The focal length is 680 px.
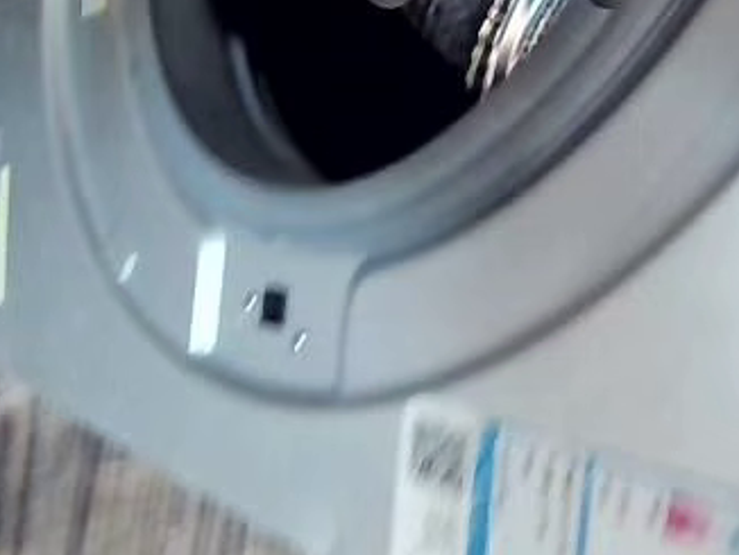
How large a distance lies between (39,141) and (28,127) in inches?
0.84

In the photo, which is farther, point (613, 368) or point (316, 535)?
point (316, 535)

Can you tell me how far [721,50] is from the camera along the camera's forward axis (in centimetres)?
14.2

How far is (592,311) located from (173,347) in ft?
0.676

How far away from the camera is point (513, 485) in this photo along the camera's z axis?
0.181 m

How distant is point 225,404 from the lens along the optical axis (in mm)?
281

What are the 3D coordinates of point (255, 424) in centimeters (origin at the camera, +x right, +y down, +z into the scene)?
(-4.2, 5.6, 26.7)

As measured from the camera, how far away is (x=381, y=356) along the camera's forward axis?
218 millimetres

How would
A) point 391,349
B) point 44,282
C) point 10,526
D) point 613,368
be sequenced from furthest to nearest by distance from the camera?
point 10,526, point 44,282, point 391,349, point 613,368

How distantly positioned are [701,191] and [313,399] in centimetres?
14.8

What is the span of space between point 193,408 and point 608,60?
0.718ft

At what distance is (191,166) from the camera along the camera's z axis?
1.015 ft

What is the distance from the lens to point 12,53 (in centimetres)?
46.4

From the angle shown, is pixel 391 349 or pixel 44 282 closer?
pixel 391 349

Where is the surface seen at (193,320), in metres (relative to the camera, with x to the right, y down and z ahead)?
(-0.074, 0.018, 0.302)

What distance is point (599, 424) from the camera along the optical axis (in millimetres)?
163

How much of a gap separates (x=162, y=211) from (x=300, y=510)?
0.155 m

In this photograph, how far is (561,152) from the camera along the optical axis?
0.562 ft

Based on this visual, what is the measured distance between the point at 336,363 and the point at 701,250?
12.7cm

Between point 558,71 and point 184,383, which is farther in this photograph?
point 184,383

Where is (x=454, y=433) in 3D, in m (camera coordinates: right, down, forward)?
(0.025, 0.045, 0.196)

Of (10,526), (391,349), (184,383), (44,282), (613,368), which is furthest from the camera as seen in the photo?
(10,526)

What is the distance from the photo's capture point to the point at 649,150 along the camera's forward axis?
15.4 cm
